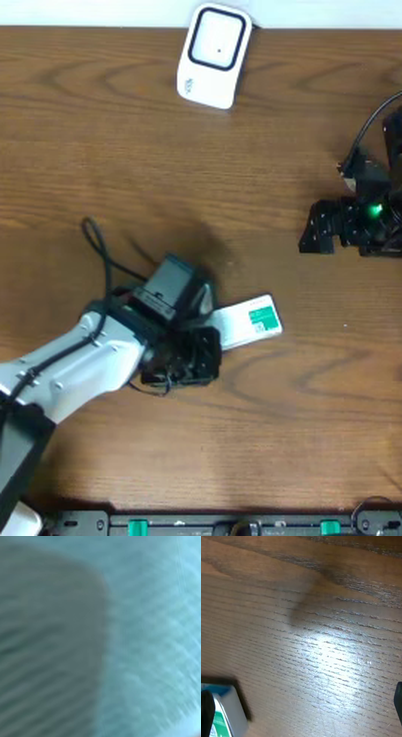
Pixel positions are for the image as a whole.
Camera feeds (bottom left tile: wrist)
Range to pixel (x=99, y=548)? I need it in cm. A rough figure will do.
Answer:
7
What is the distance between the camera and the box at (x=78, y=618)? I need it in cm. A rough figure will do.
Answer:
7
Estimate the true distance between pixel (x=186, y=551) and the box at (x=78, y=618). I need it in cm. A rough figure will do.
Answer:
3
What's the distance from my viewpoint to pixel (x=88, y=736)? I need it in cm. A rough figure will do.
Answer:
9
